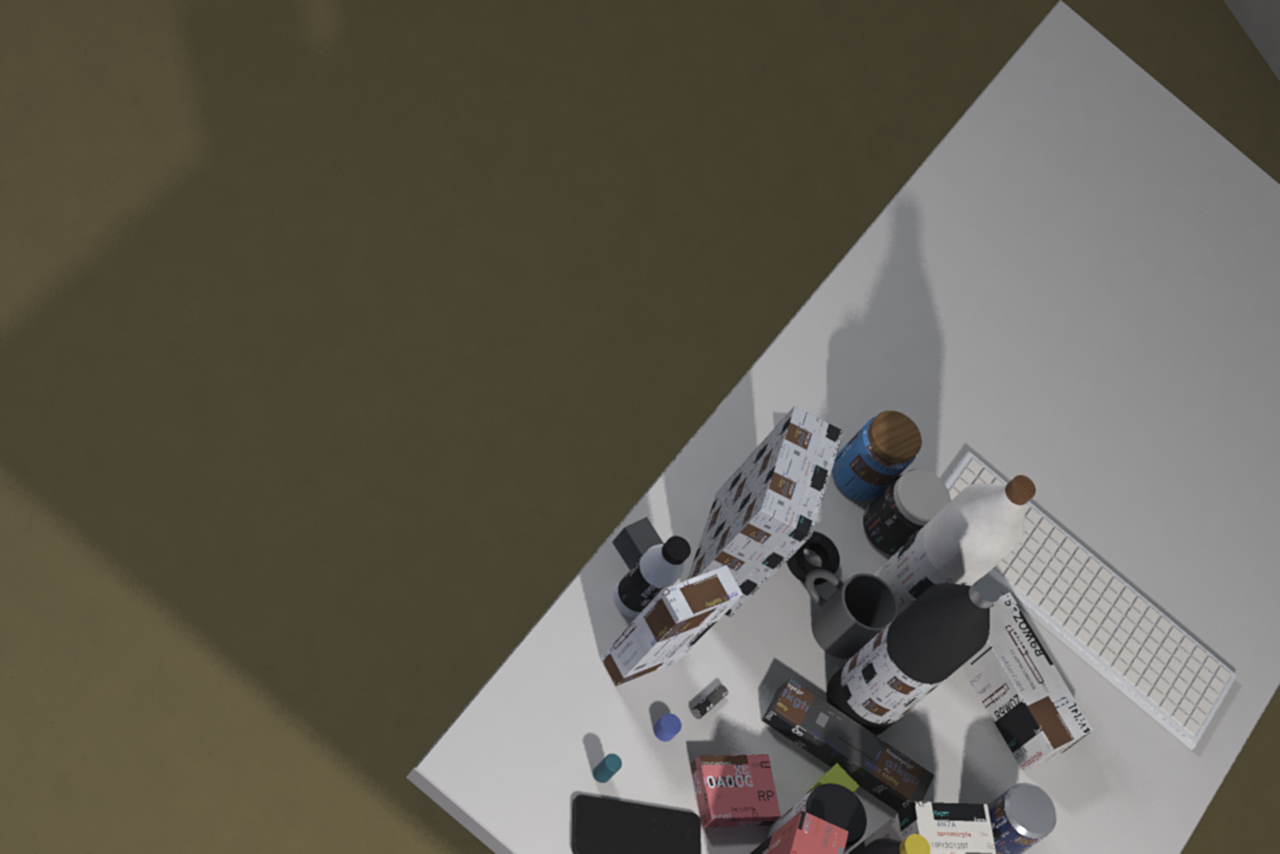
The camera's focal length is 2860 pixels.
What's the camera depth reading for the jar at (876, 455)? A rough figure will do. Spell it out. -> three hundred thirty-seven centimetres
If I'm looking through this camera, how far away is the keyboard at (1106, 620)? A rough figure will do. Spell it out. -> three hundred forty-nine centimetres
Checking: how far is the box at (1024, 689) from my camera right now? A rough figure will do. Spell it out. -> three hundred thirty-three centimetres
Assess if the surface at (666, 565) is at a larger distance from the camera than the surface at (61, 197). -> no
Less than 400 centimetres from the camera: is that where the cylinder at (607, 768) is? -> yes
